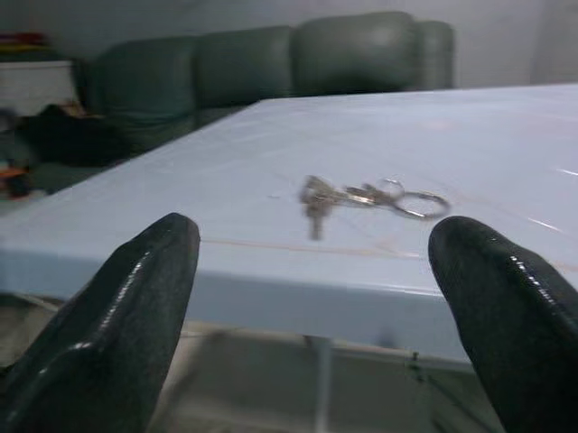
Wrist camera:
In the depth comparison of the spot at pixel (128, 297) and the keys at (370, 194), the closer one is the spot at pixel (128, 297).
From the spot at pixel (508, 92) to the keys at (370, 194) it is 65.2 centimeters.
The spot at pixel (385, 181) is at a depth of 31.9 centimeters.
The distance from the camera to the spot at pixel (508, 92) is 75.9 centimeters.
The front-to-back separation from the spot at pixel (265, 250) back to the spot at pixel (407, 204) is 4.5 centimeters.
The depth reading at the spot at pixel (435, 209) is 26.3 centimeters.
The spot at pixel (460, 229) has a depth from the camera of 9.1 centimeters.
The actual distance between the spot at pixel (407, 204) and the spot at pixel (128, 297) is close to 24.1 centimeters.
